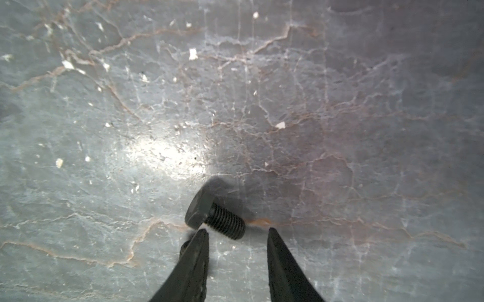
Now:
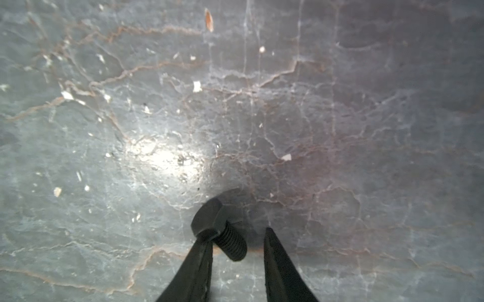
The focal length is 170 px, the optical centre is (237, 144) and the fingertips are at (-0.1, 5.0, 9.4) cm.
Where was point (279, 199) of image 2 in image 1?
[274, 168]
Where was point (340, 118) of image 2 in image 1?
[332, 85]
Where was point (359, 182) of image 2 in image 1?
[351, 150]
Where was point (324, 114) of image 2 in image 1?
[317, 81]
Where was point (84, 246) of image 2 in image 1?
[85, 218]
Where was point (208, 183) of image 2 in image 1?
[204, 153]
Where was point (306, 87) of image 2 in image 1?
[298, 53]
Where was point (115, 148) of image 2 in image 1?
[114, 118]
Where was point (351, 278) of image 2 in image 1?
[345, 249]
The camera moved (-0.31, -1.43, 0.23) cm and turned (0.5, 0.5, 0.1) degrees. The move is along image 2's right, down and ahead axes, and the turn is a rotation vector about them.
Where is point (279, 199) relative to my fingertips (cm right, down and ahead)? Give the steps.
Match in image 1: (274, 168)
Lens distortion: small
Without the rotation = (274, 168) rotated by (-0.5, -0.5, -0.1) degrees = (273, 169)
Parallax in y = 169 - 199 = -30 px
Pixels from centre = 169 - 144 = 25 px
Depth = (focal length * move down - pixels from centre * move ahead) / parallax = (170 * (-1.43) - 25 * 0.23) / (-30) = (-243.1 - 5.75) / (-30) = -248.85 / (-30) = 8.3 cm
Right of the camera: about 2.0 cm
Down from the camera: about 2.5 cm
From the fingertips = (right, down, depth) - fingertips = (2.0, 2.5, 8.3) - (-0.1, 5.0, 9.4) = (2.1, -2.5, -1.1) cm
Would the fingertips close on that exact spot? no
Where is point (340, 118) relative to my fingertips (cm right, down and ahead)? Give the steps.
Match in image 1: (332, 85)
Lens distortion: small
Without the rotation = (332, 85) rotated by (-0.5, -0.5, -0.1) degrees = (330, 87)
Parallax in y = 87 - 118 = -31 px
Pixels from centre = 87 - 144 = -57 px
Depth = (focal length * move down - pixels from centre * move ahead) / parallax = (170 * (-1.43) - (-57) * 0.23) / (-31) = (-243.1 - (-13.11)) / (-31) = -229.99 / (-31) = 7.4 cm
Right of the camera = (x - centre x) * depth / focal length = (340 - 237) * 7.4 / 170 = 4.5 cm
Down from the camera = (y - centre y) * depth / focal length = (118 - 144) * 7.4 / 170 = -1.1 cm
From the fingertips = (right, down, depth) - fingertips = (4.5, -1.1, 7.4) - (-0.1, 5.0, 9.4) = (4.6, -6.1, -2.0) cm
Would the fingertips close on that exact spot? no
